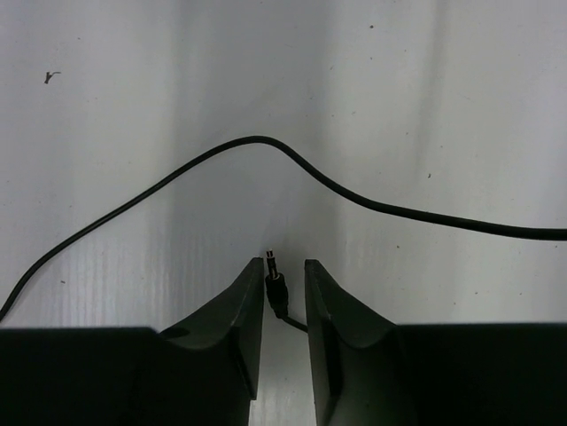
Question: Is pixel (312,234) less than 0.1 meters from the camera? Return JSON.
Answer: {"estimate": false}

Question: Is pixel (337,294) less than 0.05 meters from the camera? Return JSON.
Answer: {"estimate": false}

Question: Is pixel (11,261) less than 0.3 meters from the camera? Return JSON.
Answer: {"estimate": true}

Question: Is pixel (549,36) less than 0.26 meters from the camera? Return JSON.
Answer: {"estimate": true}

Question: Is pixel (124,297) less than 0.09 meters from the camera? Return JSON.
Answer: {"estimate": false}

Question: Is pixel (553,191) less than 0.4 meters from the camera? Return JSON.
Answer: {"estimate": true}

